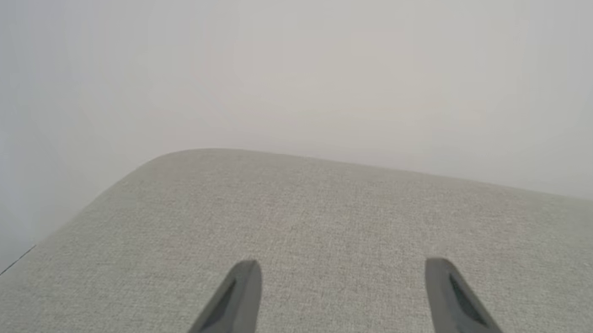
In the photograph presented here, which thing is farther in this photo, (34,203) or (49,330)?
(34,203)

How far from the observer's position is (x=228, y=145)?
2.200 ft

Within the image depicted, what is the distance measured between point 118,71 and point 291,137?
0.270m

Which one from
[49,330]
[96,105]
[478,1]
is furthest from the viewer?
[96,105]

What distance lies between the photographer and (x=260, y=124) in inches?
25.43

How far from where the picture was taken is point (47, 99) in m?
0.697

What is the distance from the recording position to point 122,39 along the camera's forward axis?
2.068 feet

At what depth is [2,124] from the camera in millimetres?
733

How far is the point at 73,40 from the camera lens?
0.644m

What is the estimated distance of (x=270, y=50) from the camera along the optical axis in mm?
596

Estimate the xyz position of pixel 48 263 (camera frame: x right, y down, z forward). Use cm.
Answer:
(-17.8, 7.1, 31.2)

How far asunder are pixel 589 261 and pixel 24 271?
0.429 meters

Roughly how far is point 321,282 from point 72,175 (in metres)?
0.619

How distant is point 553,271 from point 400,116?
0.348 meters

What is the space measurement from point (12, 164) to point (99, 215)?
1.661 ft

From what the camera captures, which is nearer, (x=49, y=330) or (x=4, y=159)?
(x=49, y=330)

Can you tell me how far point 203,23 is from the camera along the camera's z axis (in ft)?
1.961

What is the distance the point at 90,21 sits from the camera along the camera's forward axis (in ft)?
2.053

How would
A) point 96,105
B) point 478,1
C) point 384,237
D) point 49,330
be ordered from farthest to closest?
point 96,105
point 478,1
point 384,237
point 49,330

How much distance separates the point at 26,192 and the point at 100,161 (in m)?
0.179

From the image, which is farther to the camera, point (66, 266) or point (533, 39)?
point (533, 39)

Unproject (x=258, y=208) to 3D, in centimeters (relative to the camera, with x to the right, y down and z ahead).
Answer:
(-3.4, 3.9, 37.5)

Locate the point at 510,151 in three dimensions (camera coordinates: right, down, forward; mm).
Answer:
(323, -24, 596)
